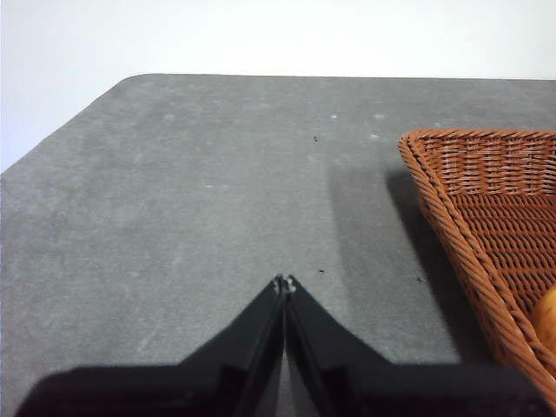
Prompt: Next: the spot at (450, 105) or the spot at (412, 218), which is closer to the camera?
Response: the spot at (412, 218)

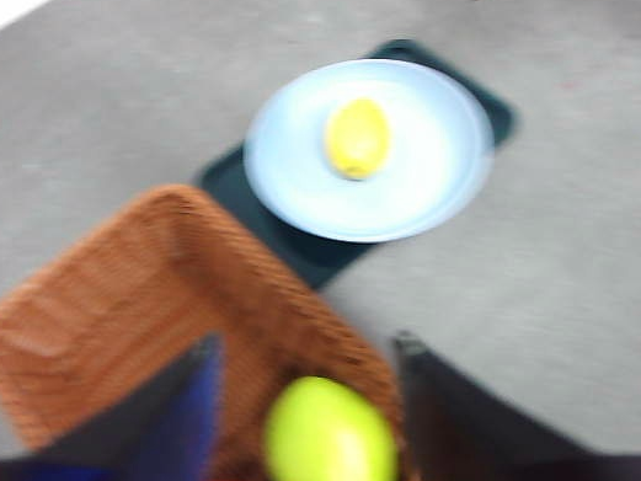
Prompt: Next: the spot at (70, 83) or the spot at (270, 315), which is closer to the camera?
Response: the spot at (270, 315)

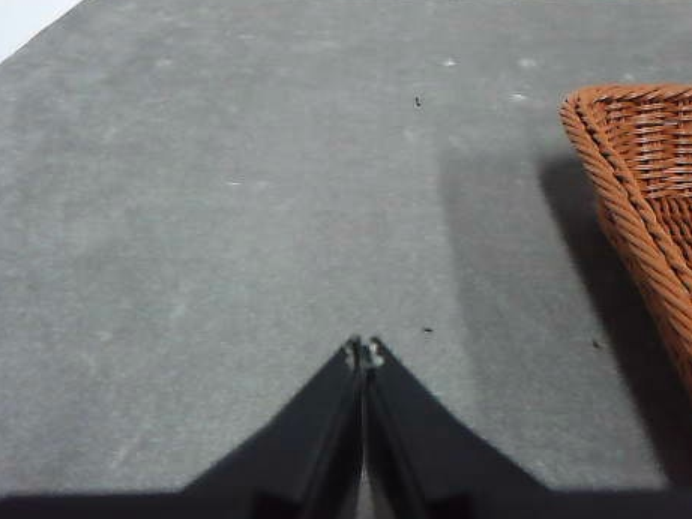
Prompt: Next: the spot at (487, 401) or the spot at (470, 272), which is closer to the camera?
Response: the spot at (487, 401)

